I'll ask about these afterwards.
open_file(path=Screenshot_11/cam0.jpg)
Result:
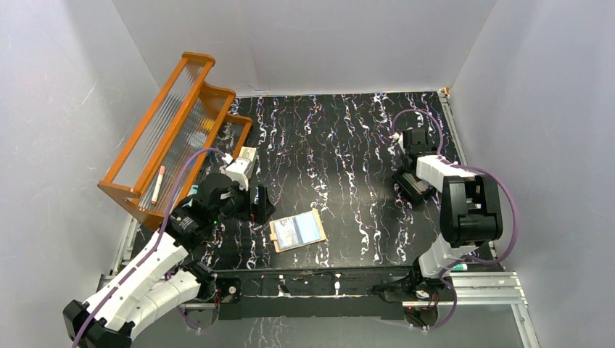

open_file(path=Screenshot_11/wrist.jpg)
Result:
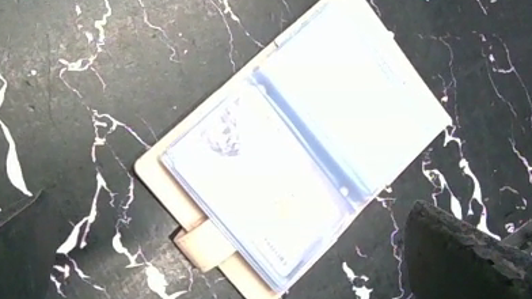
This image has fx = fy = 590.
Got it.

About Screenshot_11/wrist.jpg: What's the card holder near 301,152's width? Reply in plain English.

Close to 10.0 cm.

